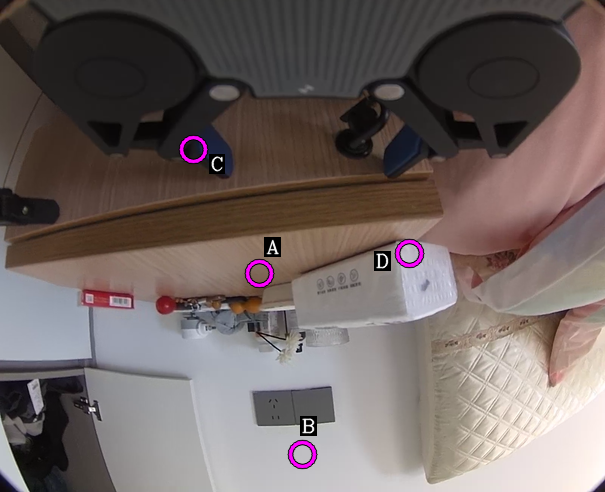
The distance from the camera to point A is 10.5 inches.
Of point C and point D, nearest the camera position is point C.
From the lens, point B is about 19.2 inches away.
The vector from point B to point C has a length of 25.2 inches.
